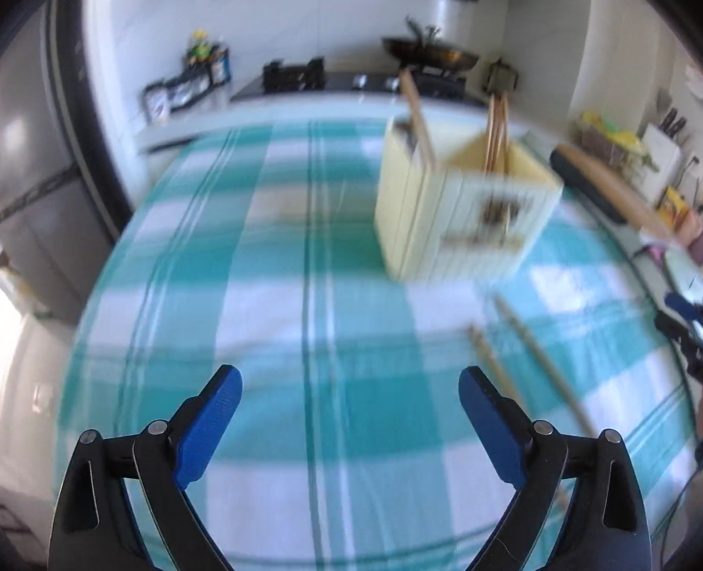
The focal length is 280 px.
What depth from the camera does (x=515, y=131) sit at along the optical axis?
1.884 feet

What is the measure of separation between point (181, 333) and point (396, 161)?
9.81 inches

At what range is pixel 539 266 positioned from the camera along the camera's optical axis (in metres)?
0.31

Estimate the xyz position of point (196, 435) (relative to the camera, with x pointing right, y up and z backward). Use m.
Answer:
(-0.048, -0.046, -0.068)

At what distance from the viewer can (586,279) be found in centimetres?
30.2

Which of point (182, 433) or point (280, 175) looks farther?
point (280, 175)

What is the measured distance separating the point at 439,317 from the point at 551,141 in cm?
67.6

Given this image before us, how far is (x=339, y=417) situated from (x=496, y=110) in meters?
0.37

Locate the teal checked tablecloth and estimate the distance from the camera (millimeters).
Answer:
(305, 308), 252 millimeters

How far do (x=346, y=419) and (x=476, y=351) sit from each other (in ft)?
0.42

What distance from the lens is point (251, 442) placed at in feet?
0.57

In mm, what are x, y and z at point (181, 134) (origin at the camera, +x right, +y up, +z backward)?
(-397, 358, -500)

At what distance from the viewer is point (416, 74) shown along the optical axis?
0.66 m

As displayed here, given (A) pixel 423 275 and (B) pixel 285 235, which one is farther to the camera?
(B) pixel 285 235

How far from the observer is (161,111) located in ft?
1.58

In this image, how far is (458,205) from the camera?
7.86 inches

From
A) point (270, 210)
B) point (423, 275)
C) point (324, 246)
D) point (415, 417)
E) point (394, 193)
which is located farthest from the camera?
point (270, 210)

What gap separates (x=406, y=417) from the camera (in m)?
0.20

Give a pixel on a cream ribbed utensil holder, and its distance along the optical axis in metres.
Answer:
(460, 208), 0.202 metres
